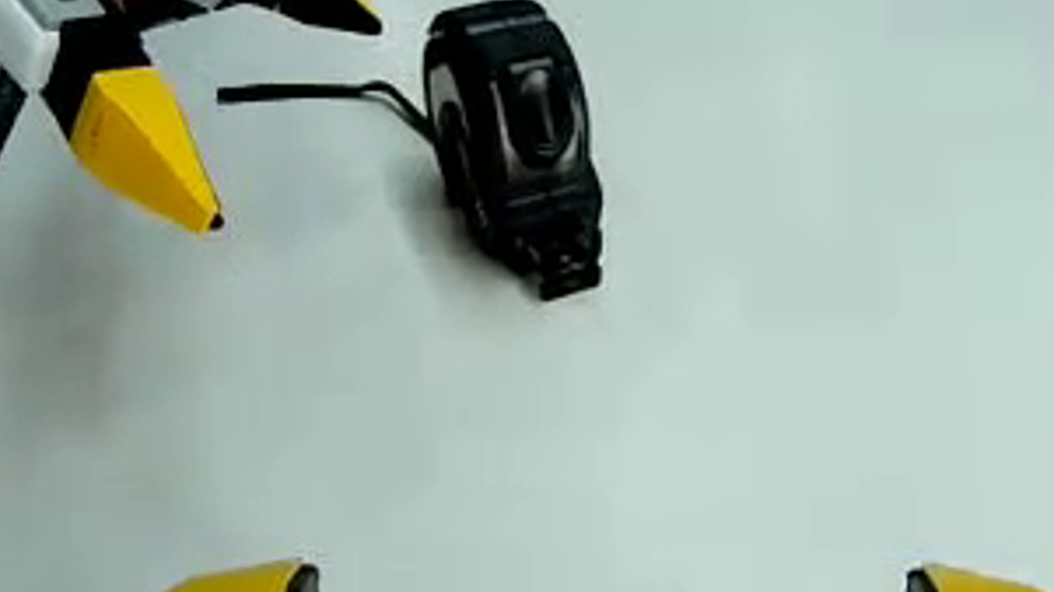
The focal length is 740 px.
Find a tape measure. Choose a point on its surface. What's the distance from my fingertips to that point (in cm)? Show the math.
Where the fingertips would meet: at (640, 545), depth ~ 12.5 cm
Tape measure: at (516, 138), depth ~ 24.7 cm
Ahead = object depth - fingertip depth = 24.7 - 12.5 = 12.2 cm
Right of the fingertips ~ -3.8 cm
Down from the fingertips ~ -8.5 cm
Straight-line distance = sqrt(ahead**2 + right**2 + down**2) = sqrt(12.2**2 + (-3.8)**2 + (-8.5)**2) = 15.3 cm
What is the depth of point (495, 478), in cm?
18.9
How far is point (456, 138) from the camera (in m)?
0.27
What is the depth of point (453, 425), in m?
0.20
